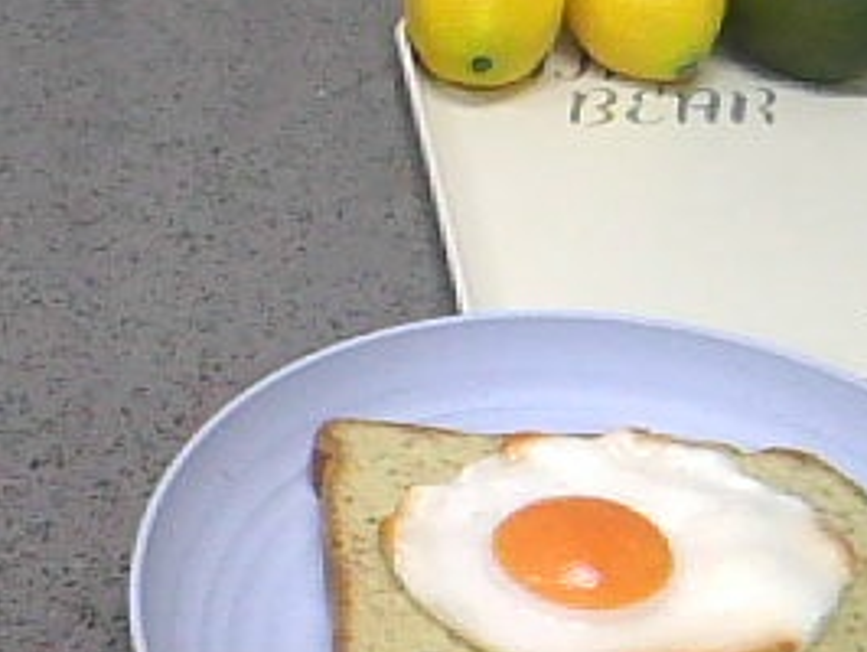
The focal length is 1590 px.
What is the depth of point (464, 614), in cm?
35.6
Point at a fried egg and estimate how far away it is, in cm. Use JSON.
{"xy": [620, 559], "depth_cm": 36.1}
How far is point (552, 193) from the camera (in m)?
0.559
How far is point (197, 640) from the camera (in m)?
0.365
